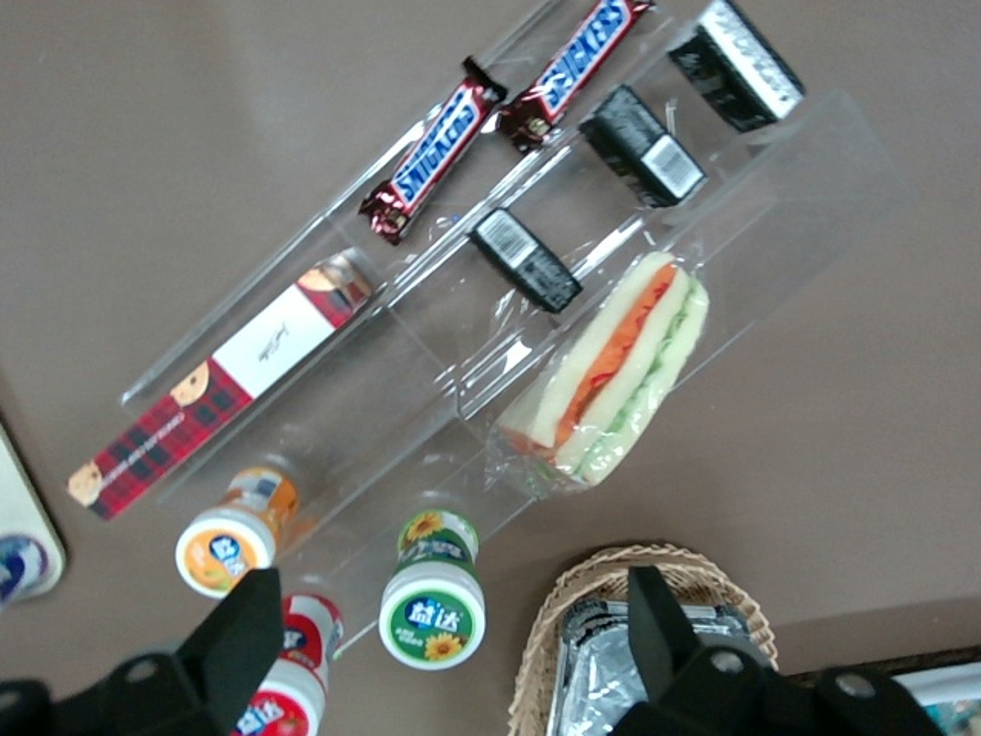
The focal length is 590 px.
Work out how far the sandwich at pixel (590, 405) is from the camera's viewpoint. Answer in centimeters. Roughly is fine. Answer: The camera is 28 centimeters from the sandwich at pixel (590, 405).
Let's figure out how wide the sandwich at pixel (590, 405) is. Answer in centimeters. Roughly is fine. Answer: Just about 5 centimeters.
